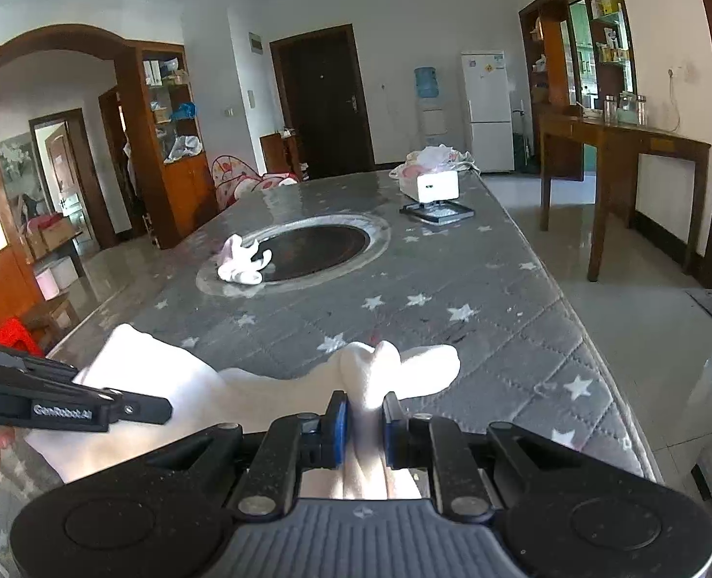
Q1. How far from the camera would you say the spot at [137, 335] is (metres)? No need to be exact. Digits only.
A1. 0.22

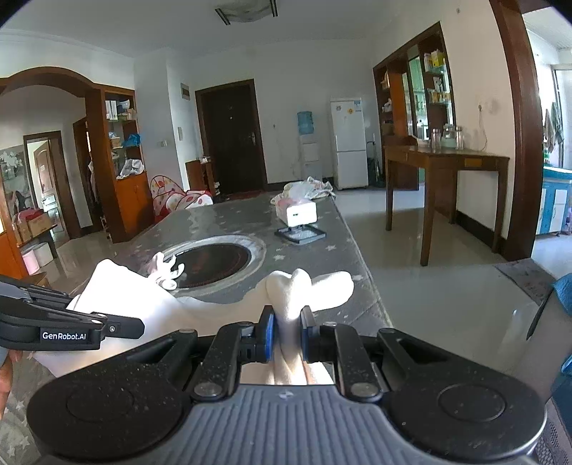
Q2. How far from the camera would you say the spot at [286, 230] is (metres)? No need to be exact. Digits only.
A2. 0.68

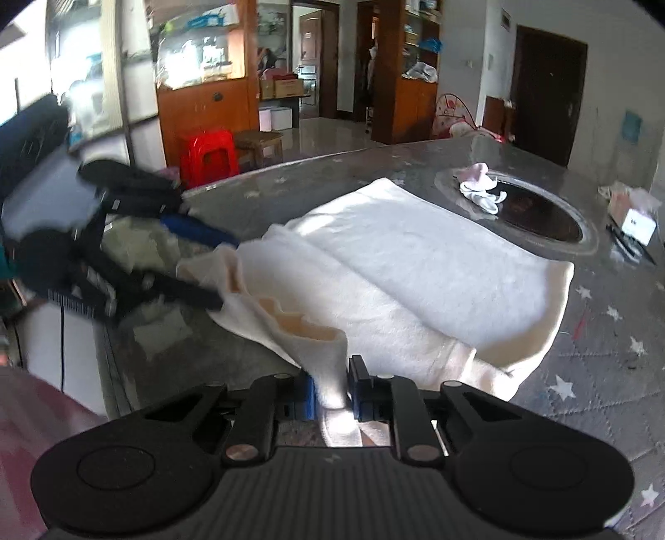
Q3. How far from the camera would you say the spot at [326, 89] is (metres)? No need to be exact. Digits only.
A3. 4.16

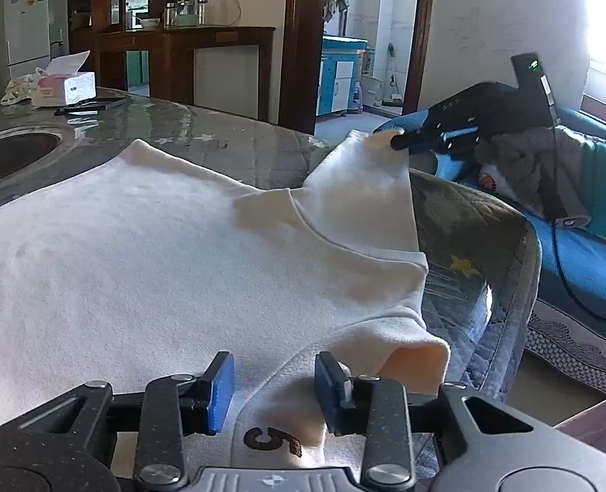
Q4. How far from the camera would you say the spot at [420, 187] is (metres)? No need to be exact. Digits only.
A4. 0.37

